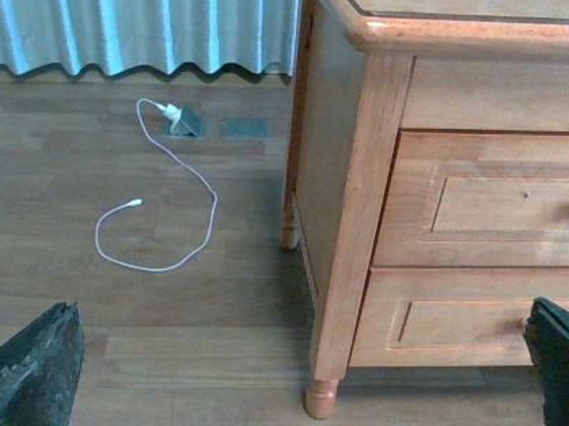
Relative to the camera, the drawer at 515,206 sits at a depth of 521 mm.
Relative to the camera, the surface at 307,31 sits at a depth of 736 mm.
For the plug at 169,114 versus the surface at 80,239, the deeper object is the plug at 169,114.
The surface at 79,234 and the surface at 156,34 differ in depth, and the closer of them is the surface at 79,234.
From the viewpoint of this photo, the surface at 306,148 is 786 mm away.
